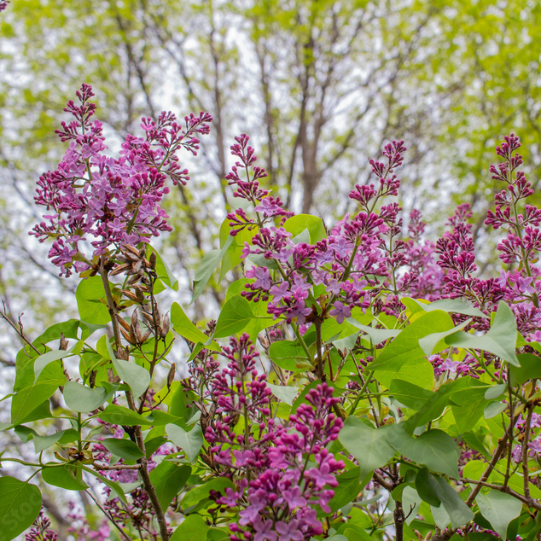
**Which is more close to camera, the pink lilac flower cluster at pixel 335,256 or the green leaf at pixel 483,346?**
the green leaf

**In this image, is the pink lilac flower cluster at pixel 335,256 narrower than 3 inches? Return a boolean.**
false

